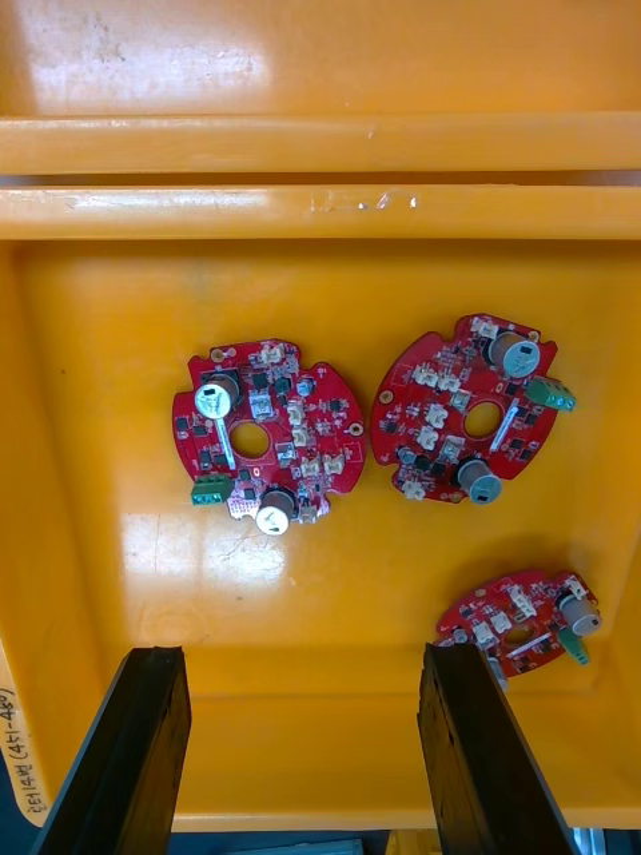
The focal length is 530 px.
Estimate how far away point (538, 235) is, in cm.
16.0
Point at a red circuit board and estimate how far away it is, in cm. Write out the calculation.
Location: (327, 420)
Endpoints: (174, 430), (363, 430)
Span in pixels = 363 - 174 = 189 px
Actual span ~ 9.0 cm
Depth = focal length * actual span / span in pixels = 530 * 9.0 / 189 = 25.2 cm
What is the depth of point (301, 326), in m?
0.234
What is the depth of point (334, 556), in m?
0.282
